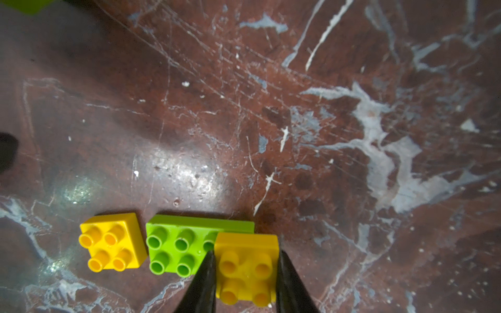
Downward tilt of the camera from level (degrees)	75
